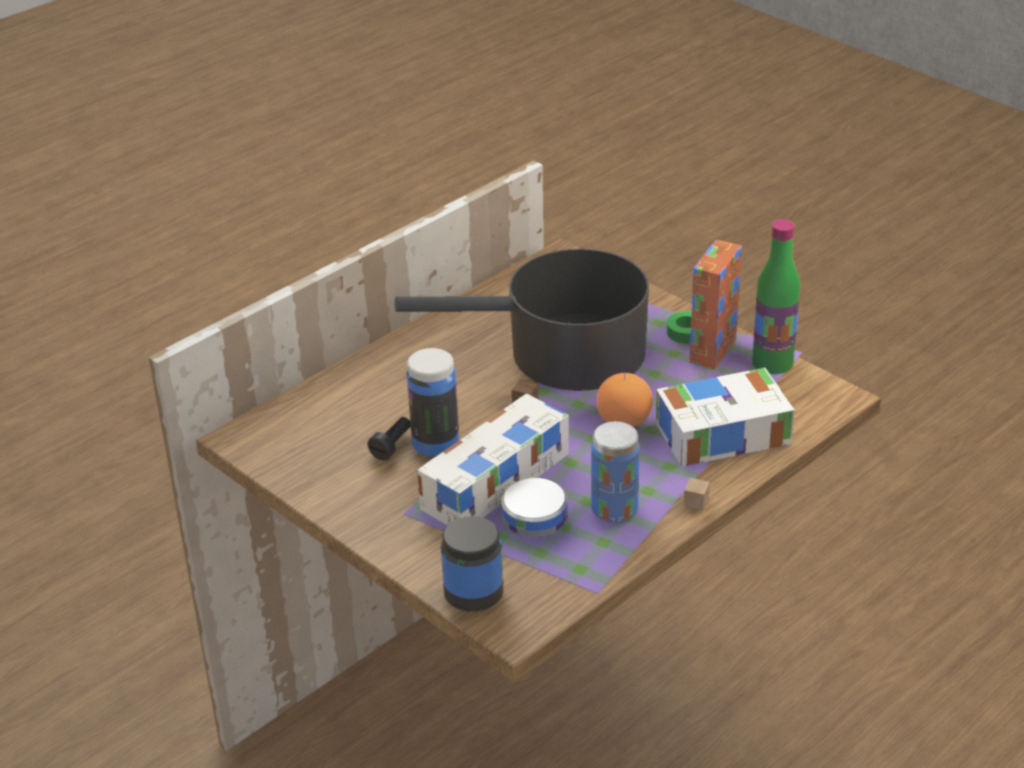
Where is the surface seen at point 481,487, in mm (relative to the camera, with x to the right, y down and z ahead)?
(-39, 132, 2227)

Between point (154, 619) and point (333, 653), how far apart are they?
36.8 cm

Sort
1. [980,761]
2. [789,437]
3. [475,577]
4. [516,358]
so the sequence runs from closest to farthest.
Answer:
[475,577]
[789,437]
[516,358]
[980,761]

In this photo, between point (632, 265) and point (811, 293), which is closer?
point (632, 265)

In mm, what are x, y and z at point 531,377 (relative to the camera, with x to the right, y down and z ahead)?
(28, -9, 2500)

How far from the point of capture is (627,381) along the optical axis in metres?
2.371

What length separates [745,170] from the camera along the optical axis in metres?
4.307

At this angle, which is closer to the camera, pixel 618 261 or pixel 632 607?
pixel 618 261

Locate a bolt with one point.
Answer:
(387, 439)

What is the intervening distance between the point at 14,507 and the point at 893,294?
1915 millimetres

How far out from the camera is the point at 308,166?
4.380m

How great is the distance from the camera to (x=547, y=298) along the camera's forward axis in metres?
2.599

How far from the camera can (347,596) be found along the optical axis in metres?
2.885

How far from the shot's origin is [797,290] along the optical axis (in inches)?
95.46

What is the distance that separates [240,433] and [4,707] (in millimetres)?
832

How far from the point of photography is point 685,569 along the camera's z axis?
314.5 centimetres

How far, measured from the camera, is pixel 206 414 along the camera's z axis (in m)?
2.476

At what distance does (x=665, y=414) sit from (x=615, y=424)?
6.62 inches
